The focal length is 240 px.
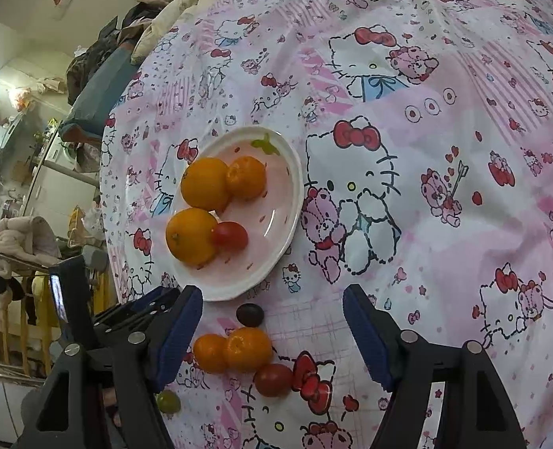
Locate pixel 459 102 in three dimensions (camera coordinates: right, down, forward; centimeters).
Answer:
(15.8, -10.4, 14.5)

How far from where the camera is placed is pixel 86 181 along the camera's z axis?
6.704 feet

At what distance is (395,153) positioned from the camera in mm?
175

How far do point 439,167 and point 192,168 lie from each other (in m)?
0.246

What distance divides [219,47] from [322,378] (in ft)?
1.738

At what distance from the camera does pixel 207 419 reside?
190 millimetres

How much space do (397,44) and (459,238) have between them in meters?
0.218

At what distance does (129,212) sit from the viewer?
0.354 meters

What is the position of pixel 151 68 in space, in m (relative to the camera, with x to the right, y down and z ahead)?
(-0.310, -0.389, 0.456)

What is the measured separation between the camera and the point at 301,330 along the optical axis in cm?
18.8

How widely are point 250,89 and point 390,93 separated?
0.672 ft

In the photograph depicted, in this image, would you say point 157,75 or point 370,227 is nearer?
point 370,227

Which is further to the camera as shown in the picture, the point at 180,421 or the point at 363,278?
the point at 180,421

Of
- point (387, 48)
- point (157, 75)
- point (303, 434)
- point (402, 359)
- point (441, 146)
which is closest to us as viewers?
point (402, 359)

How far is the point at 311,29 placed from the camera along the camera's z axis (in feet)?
0.916

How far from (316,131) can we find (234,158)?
0.113 m

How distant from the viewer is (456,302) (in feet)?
0.409

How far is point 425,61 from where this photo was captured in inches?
6.60

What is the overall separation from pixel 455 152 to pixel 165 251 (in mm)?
348

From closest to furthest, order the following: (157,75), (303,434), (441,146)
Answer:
(303,434)
(441,146)
(157,75)

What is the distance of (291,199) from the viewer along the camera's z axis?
22.2cm

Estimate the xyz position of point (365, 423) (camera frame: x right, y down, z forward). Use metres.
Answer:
(0.063, 0.139, 0.119)

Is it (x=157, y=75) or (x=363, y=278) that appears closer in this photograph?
(x=363, y=278)
